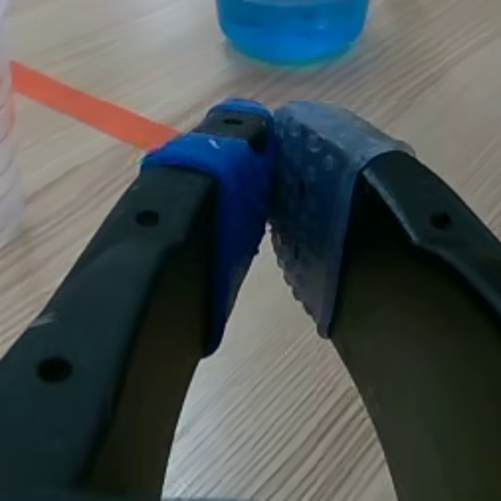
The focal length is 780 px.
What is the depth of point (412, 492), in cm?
9.5
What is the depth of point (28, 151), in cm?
32.9
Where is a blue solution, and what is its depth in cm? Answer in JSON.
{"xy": [290, 8], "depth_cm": 36.7}
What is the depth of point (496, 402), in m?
0.074
